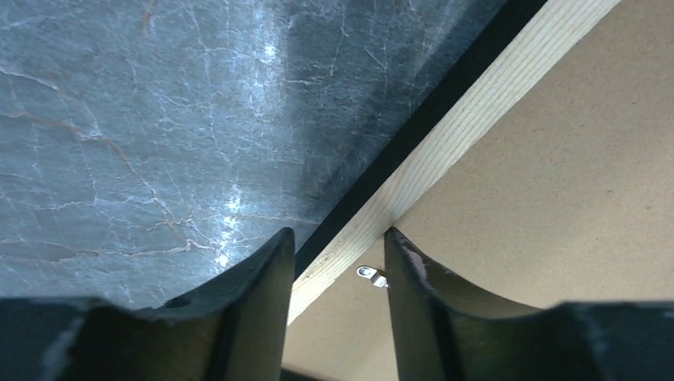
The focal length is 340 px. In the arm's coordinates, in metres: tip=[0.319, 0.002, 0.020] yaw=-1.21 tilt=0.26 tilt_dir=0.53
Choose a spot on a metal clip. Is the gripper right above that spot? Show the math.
Metal clip: pixel (366, 271)
Spot straight below the gripper: (338, 234)
Error right in the image ≈ 0.014 m
Error up in the image ≈ -0.032 m
Image right, in the arm's axes = (cos(yaw), sin(yaw)) = (cos(-1.21), sin(-1.21)) = (0.353, -0.936)
Image up, in the arm's axes = (-sin(yaw), cos(yaw)) = (0.936, 0.353)
Move = error right * image right + error up * image up = 0.014 * (0.353, -0.936) + (-0.032) * (0.936, 0.353) = (-0.025, -0.024) m
Goal = tip + move = (0.319, 0.002) + (-0.025, -0.024) = (0.294, -0.022) m
Distance to move = sqrt((-0.025)^2 + (-0.024)^2) = 0.035 m
Lined up (within 0.02 m)? 0.035 >= 0.02, so no
